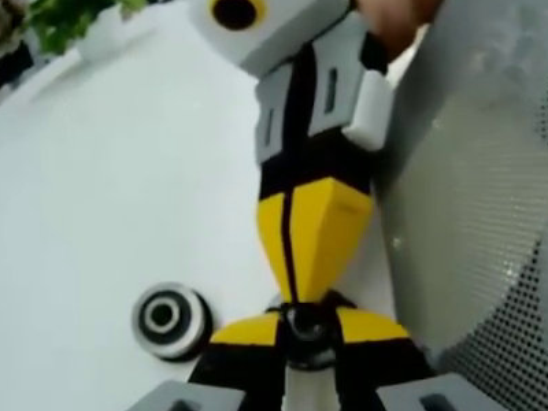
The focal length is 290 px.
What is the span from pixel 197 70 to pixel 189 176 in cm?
24.0

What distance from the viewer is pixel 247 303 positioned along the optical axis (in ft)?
0.51

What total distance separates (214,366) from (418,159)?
0.20 meters

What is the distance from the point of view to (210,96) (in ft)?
1.06

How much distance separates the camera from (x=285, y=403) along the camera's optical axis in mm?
117

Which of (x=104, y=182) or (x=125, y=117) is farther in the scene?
(x=125, y=117)

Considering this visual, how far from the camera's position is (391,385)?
0.06 metres

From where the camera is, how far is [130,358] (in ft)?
0.45

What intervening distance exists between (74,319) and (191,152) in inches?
6.72

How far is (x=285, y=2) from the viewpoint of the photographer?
0.352ft

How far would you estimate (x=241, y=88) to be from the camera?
32.5 cm

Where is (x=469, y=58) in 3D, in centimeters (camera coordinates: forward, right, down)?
(14.6, 13.0, -9.8)

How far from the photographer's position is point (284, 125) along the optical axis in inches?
5.35

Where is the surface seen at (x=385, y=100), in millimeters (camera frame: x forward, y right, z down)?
(106, 44, -42)

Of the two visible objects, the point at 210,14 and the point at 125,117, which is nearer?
the point at 210,14

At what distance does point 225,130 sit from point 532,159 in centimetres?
24.6

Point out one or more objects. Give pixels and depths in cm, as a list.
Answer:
- wheel [311, 325]: 12.4 cm

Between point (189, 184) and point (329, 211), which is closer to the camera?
point (329, 211)
